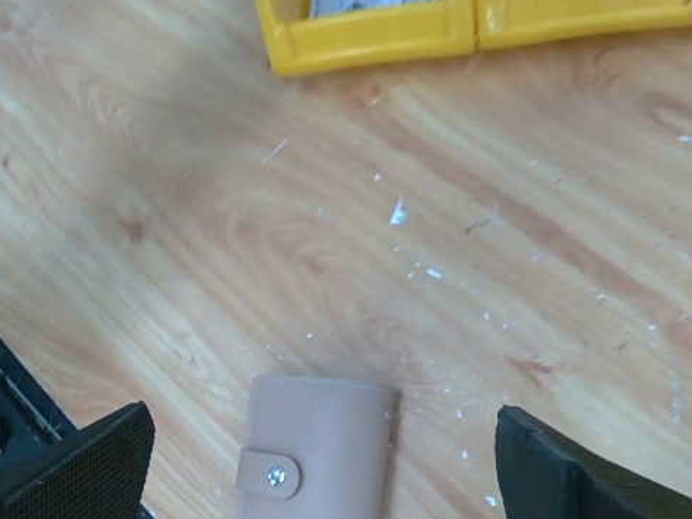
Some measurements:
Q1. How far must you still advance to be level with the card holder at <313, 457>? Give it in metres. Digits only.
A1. 0.077

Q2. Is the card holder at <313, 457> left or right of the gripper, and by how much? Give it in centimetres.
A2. 1.2 left

